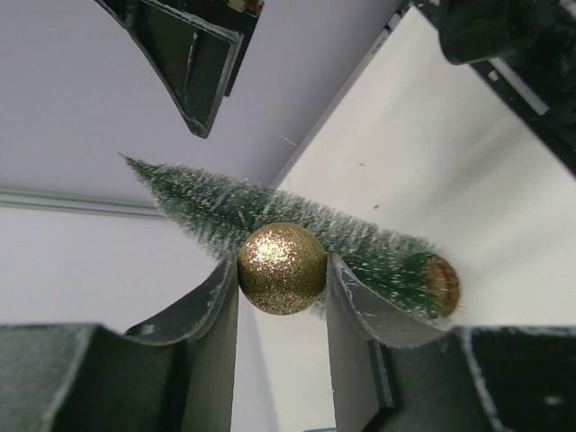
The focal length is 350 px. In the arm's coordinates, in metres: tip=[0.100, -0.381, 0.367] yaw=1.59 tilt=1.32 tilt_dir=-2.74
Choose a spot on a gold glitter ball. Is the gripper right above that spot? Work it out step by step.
Gold glitter ball: pixel (283, 261)
Where the gripper would land: (286, 260)
Offset right in the image ≈ 0.008 m
Offset up in the image ≈ -0.001 m
Image right, in the arm's axes = (cos(yaw), sin(yaw)) = (cos(1.59), sin(1.59)) = (-0.019, 1.000)
Image up, in the arm's axes = (-sin(yaw), cos(yaw)) = (-1.000, -0.019)
Move = offset right * image right + offset up * image up = 0.008 * (-0.019, 1.000) + (-0.001) * (-1.000, -0.019) = (0.001, 0.008) m
Target = tip + move = (0.100, -0.381) + (0.001, 0.008) = (0.101, -0.373) m
Distance to move = sqrt(0.001^2 + 0.008^2) = 0.008 m
Lined up (within 0.02 m)? 0.008 < 0.02, so yes
